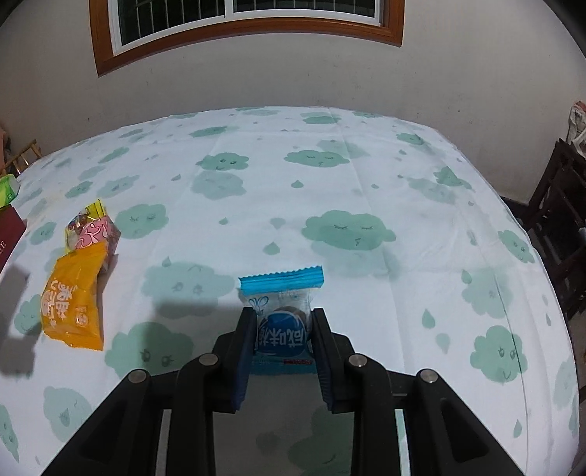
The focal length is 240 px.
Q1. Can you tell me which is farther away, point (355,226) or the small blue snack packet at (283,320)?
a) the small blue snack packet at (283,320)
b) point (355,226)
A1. b)

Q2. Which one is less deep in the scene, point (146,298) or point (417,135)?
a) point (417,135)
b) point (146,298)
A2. b)

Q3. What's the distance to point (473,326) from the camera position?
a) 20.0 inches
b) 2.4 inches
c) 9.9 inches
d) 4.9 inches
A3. d)

